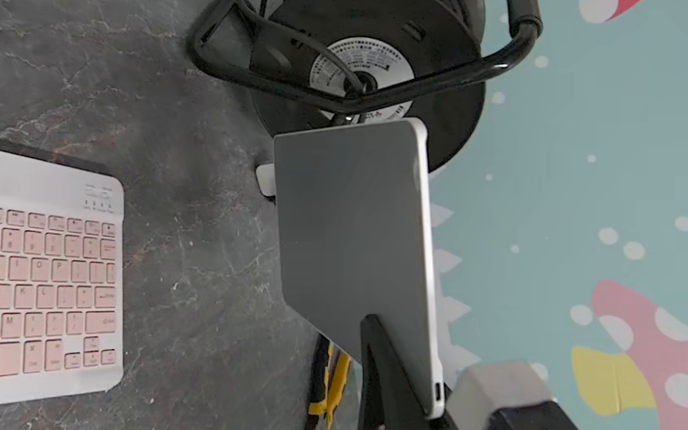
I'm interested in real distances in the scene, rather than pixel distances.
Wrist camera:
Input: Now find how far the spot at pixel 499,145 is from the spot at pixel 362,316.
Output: 47.8 cm
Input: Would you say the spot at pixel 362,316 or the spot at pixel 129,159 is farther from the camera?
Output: the spot at pixel 129,159
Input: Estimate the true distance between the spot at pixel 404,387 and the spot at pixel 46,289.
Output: 23.9 cm
